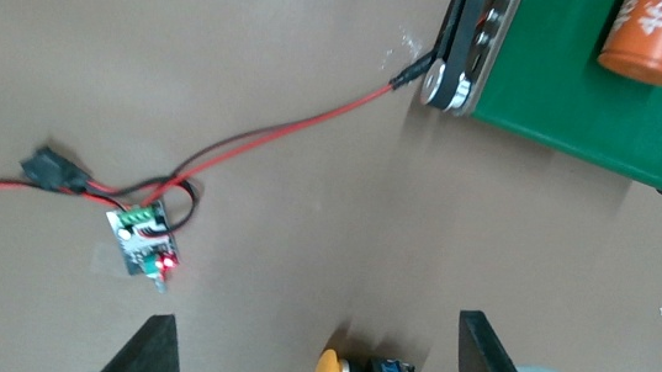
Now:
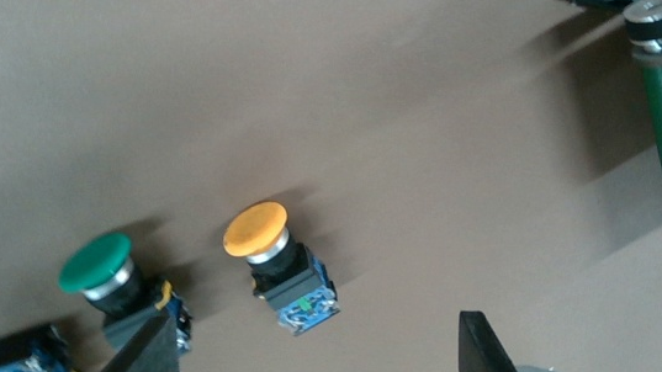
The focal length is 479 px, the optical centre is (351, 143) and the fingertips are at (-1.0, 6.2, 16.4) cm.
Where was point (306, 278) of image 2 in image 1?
out of view
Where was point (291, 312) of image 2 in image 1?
out of view
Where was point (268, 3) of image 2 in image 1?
[229, 247]
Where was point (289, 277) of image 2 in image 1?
out of view
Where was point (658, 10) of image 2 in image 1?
[433, 85]
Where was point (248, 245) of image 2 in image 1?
out of view
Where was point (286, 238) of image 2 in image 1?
[347, 369]
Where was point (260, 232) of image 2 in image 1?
out of view
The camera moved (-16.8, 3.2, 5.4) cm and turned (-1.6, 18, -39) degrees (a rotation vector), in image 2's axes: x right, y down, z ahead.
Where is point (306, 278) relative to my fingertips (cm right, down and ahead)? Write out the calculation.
Same point in image 1: out of view, so can't triangulate
Depth by eye ~ 27.3 cm
Right of the camera = (x - centre x) * depth / focal length = (306 - 351) * 27.3 / 479 = -2.6 cm
Down from the camera = (y - centre y) * depth / focal length = (278 - 143) * 27.3 / 479 = 7.7 cm
From the fingertips = (right, down, depth) - fingertips = (-2.6, 7.7, 27.3) - (-1.0, 6.2, 16.4) = (-1.6, 1.5, 10.9) cm
Between the fingers? no
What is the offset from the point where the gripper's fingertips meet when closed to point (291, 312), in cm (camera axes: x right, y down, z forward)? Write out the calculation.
Same point in image 1: out of view, so can't triangulate
Depth by eye ~ 28.1 cm
Right of the camera = (x - centre x) * depth / focal length = (291 - 351) * 28.1 / 479 = -3.5 cm
Down from the camera = (y - centre y) * depth / focal length = (312 - 143) * 28.1 / 479 = 9.9 cm
From the fingertips = (right, down, depth) - fingertips = (-3.5, 9.9, 28.1) - (-1.0, 6.2, 16.4) = (-2.5, 3.7, 11.7) cm
Between the fingers? no
